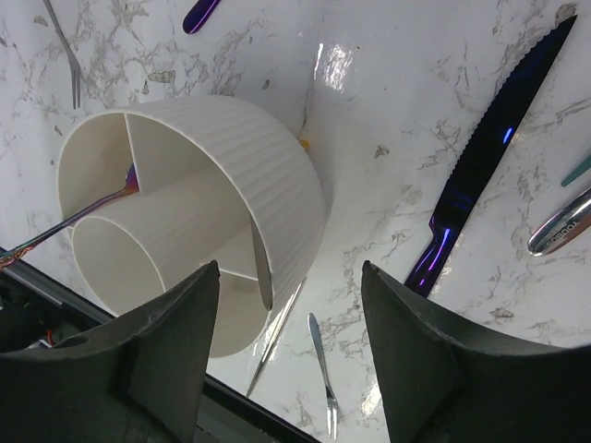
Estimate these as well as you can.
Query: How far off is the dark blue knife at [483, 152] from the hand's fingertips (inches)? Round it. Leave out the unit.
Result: 5
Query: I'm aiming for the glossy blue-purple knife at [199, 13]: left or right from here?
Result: left
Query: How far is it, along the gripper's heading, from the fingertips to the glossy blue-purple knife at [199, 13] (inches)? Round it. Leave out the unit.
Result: 7
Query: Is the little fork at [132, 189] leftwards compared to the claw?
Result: yep
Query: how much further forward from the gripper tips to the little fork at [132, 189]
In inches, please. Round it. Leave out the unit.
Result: 2
